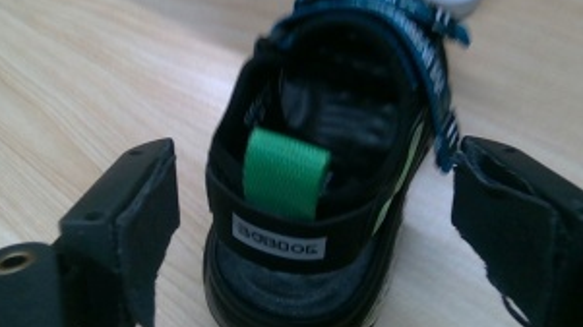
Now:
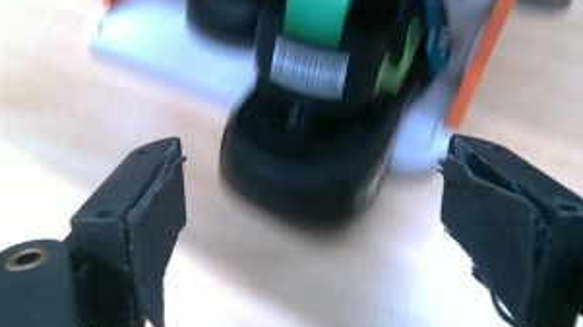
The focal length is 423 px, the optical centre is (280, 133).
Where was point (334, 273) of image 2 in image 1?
hidden
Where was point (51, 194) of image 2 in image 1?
[151, 25]
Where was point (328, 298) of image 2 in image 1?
hidden
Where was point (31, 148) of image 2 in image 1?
out of view
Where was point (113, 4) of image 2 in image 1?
out of view
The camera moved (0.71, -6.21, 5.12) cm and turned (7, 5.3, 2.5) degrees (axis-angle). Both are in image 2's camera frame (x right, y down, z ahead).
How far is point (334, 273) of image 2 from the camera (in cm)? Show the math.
Same point in image 1: hidden, so can't triangulate
Depth ≈ 18.2 cm
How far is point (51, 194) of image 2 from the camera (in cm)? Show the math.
Same point in image 1: (151, 25)
Lens distortion: small
Corrected for the turn = (151, 25) rotated by (-7, -5.3, -2.5) degrees = (107, 83)
Disparity in y = 83 − 194 = -111 px
Pixels from centre = 83 − 133 = -50 px
Depth = (focal length × move down − pixels from centre × move ahead) ÷ disparity = (423 × (-6.21) − (-50) × 5.12) ÷ (-111) = (-2626.83 − (-256)) ÷ (-111) = -2370.83 ÷ (-111) = 21.4 cm
